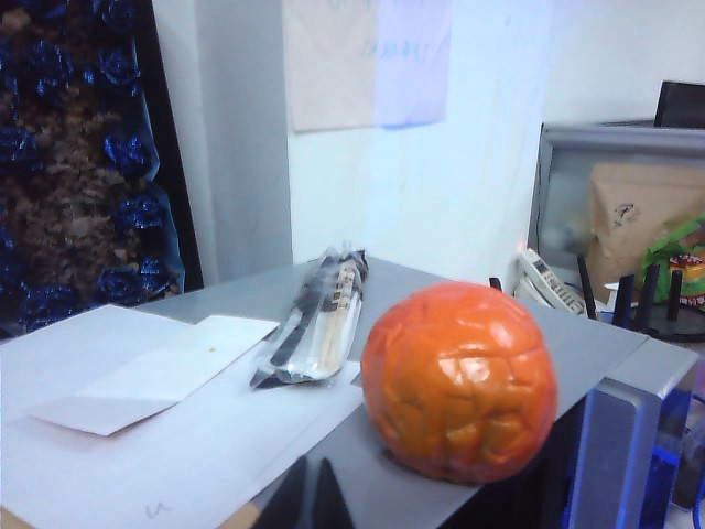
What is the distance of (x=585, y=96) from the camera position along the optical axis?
4.367ft

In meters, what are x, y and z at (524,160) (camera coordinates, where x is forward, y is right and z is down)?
(0.952, 0.309, -0.200)

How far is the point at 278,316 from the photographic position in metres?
0.350

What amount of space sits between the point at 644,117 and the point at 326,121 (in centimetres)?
142.7

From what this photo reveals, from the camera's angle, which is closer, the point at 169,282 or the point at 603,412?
the point at 603,412

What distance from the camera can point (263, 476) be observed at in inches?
7.79

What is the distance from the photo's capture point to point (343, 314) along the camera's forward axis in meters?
0.323

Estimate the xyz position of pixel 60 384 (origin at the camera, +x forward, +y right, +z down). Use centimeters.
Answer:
(26.1, -15.6, 6.1)

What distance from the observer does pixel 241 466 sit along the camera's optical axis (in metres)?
0.203

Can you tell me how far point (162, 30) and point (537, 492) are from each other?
65.5 cm

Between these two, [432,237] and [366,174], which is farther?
[432,237]

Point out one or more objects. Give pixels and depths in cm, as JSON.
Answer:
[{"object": "microwave", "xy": [613, 452], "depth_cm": 27.7}, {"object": "orange", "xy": [459, 380], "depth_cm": 16.7}]

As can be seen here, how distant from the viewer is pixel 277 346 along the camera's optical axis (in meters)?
0.293

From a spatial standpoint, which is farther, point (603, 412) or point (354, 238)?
point (354, 238)

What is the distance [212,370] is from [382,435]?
12.3cm

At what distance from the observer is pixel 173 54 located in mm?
651

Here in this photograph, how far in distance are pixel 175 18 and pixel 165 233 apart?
0.981 feet

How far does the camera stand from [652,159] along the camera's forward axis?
3.156 feet
